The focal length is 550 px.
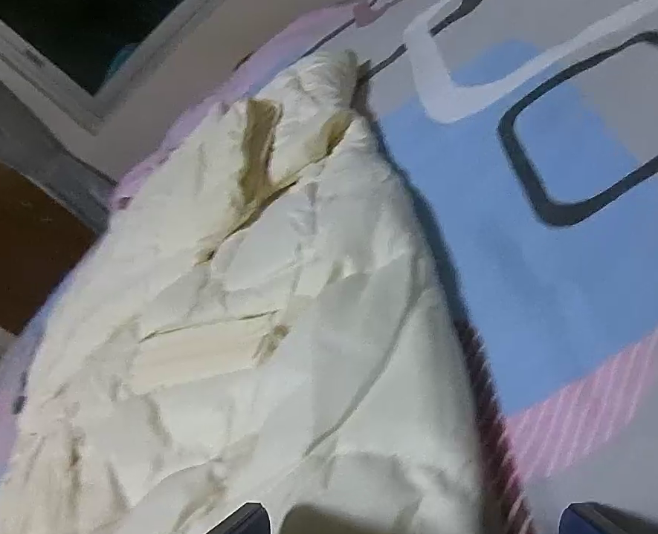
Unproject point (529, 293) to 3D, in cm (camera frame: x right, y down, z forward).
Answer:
(7.8, 0.9, 20.9)

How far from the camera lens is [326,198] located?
1.002ft

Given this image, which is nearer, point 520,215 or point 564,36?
point 520,215

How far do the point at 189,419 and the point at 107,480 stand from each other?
83 mm

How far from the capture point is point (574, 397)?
0.543 ft

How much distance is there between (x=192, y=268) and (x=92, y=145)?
2066 mm

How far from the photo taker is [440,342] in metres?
0.197

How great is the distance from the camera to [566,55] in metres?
0.299

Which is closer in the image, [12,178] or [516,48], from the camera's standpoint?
[516,48]

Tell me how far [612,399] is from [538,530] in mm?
48

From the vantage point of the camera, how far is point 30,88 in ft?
6.475

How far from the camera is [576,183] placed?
0.232 m

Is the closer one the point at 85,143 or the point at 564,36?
the point at 564,36

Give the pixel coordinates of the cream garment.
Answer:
(266, 311)

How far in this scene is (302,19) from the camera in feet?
3.502

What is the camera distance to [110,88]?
2060 millimetres

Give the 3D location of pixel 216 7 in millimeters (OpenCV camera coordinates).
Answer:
(-441, -982, 1901)

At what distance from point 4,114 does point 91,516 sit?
6.978 feet
